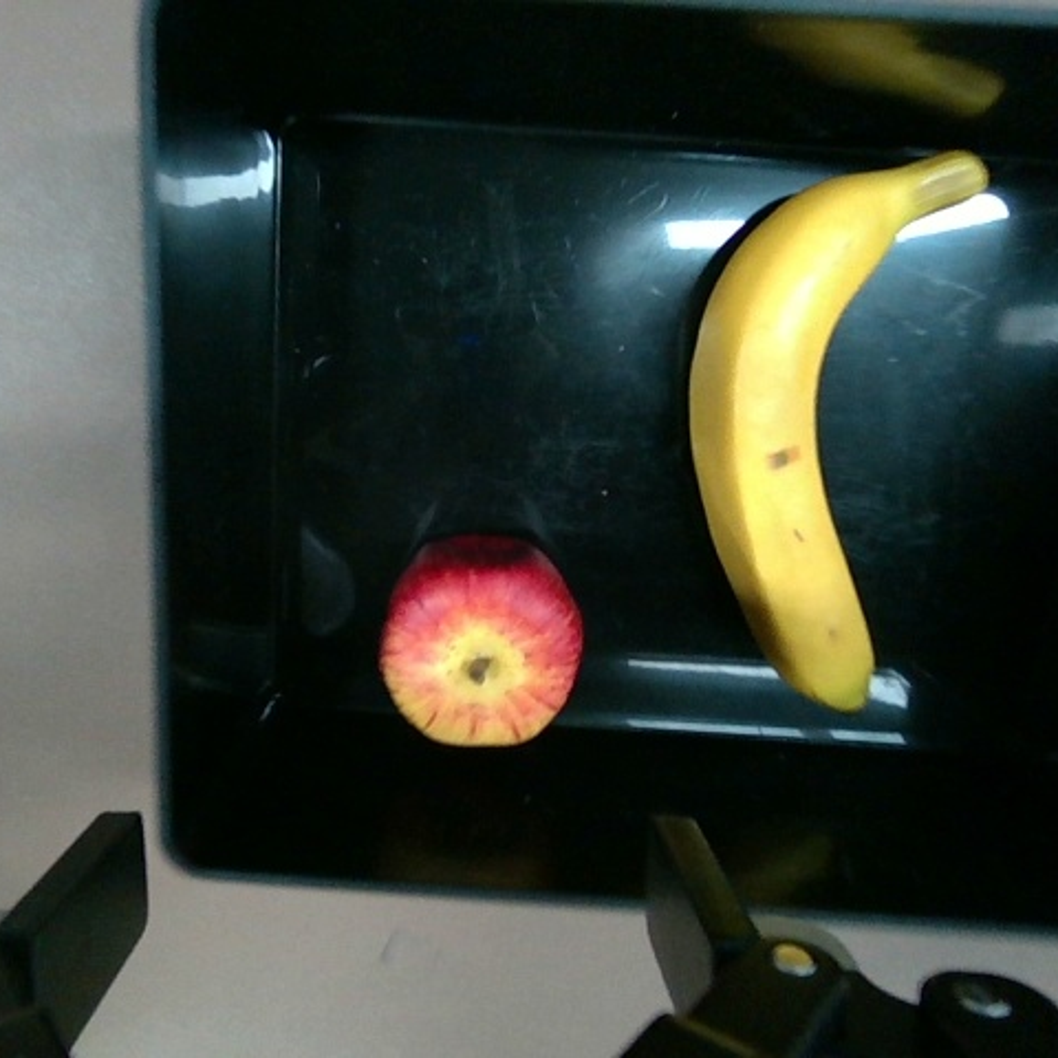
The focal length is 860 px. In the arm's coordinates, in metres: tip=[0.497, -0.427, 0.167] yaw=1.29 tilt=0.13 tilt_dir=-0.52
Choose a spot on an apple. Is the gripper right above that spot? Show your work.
Apple: at (483, 642)
Going straight down, the gripper lands at: (427, 663)
Offset right in the picture ≈ 0.017 m
Offset up in the picture ≈ 0.007 m
Picture right, in the arm's axes = (cos(yaw), sin(yaw)) = (cos(1.29), sin(1.29)) = (0.277, 0.961)
Picture up, in the arm's axes = (-sin(yaw), cos(yaw)) = (-0.961, 0.277)
Move = offset right · picture right + offset up · picture up = 0.017 · (0.277, 0.961) + 0.007 · (-0.961, 0.277) = (-0.002, 0.018) m
New position = tip + move = (0.497, -0.427) + (-0.002, 0.018) = (0.495, -0.409) m
Distance to move = √((-0.002)² + 0.018²) = 0.018 m
Lined up (within 0.02 m)? 0.018 < 0.02, so yes
